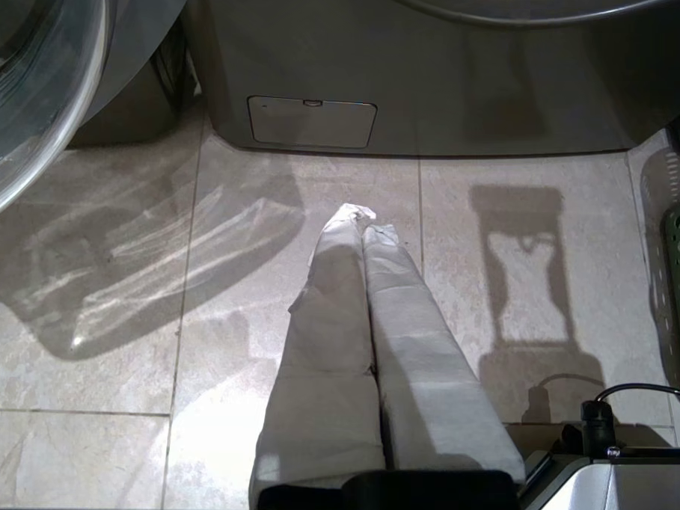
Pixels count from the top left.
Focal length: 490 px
Is pixel column 298, row 194 in front of pixel column 260, row 37, as seen from the camera? Write 1 for yes and 0 for no.

0

How far does the camera sit from pixel column 597, row 304? Reply in plain English.

In this image, the depth of pixel column 597, row 304 is roughly 0.713 m.

Pixel column 207, row 284 and pixel column 597, row 304: distance? Reply in plain English.

The real-world distance between pixel column 207, row 284 and pixel column 597, row 304 is approximately 0.554 m.

From the camera, how far is pixel column 207, row 284? Reply in plain English.

Measured from the camera, pixel column 207, row 284 is 0.672 m away.

Based on this photo, what's the distance between pixel column 319, row 67 and pixel column 298, row 194? Reply in plain English.

As the crow flies, pixel column 319, row 67 to pixel column 298, row 194 is 0.220 m.

